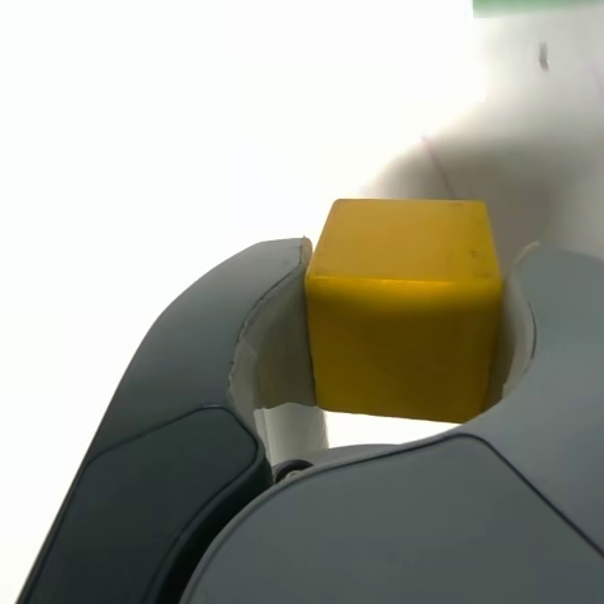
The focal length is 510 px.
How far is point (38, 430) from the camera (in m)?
0.351
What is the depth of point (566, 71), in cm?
18.0
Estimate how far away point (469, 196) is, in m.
0.208
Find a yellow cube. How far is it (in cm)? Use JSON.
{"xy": [403, 306], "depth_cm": 10.1}
